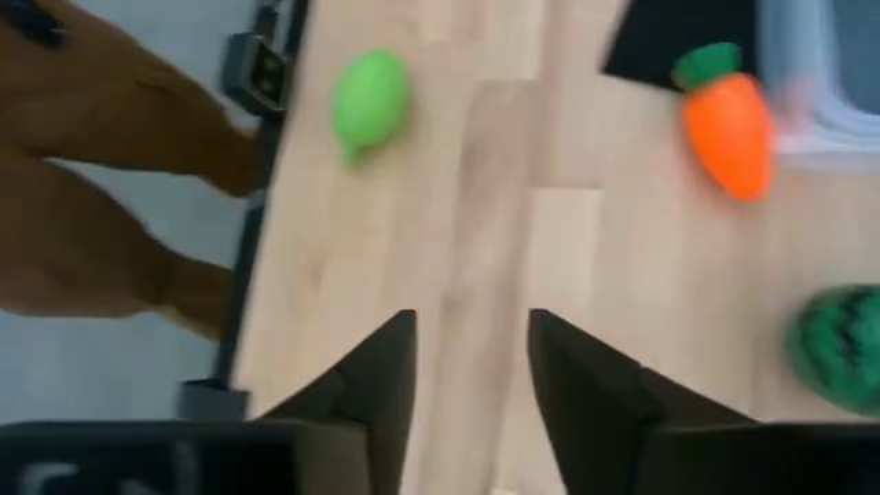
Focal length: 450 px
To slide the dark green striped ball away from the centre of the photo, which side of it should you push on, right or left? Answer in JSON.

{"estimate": "left"}

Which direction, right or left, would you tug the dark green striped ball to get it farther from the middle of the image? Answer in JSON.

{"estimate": "right"}

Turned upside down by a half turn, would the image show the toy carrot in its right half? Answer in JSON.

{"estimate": "no"}

